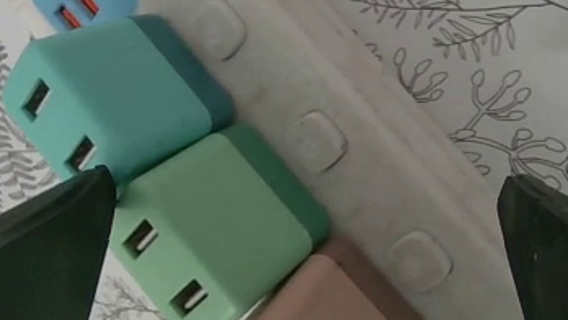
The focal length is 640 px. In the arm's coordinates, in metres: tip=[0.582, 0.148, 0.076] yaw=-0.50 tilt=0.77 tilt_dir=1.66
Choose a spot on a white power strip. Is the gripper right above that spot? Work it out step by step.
White power strip: at (394, 182)
Spot straight below the gripper: (341, 159)
Error right in the image ≈ 0.015 m
Error up in the image ≈ -0.004 m
Image right, in the arm's axes = (cos(yaw), sin(yaw)) = (cos(-0.50), sin(-0.50)) = (0.878, -0.479)
Image up, in the arm's axes = (-sin(yaw), cos(yaw)) = (0.479, 0.878)
Move = error right * image right + error up * image up = 0.015 * (0.878, -0.479) + (-0.004) * (0.479, 0.878) = (0.011, -0.011) m
Goal = tip + move = (0.582, 0.148) + (0.011, -0.011) = (0.593, 0.137) m
Distance to move = sqrt(0.011^2 + (-0.011)^2) = 0.016 m
Lined up (within 0.02 m)? 0.016 < 0.02, so yes
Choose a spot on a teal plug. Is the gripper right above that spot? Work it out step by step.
Teal plug: at (115, 95)
Spot straight below the gripper: (341, 159)
Error right in the image ≈ -0.043 m
Error up in the image ≈ 0.019 m
Image right, in the arm's axes = (cos(yaw), sin(yaw)) = (cos(-0.50), sin(-0.50)) = (0.878, -0.479)
Image up, in the arm's axes = (-sin(yaw), cos(yaw)) = (0.479, 0.878)
Move = error right * image right + error up * image up = -0.043 * (0.878, -0.479) + 0.019 * (0.479, 0.878) = (-0.029, 0.037) m
Goal = tip + move = (0.582, 0.148) + (-0.029, 0.037) = (0.553, 0.185) m
Distance to move = sqrt((-0.029)^2 + 0.037^2) = 0.047 m
Lined up (within 0.02 m)? 0.047 >= 0.02, so no
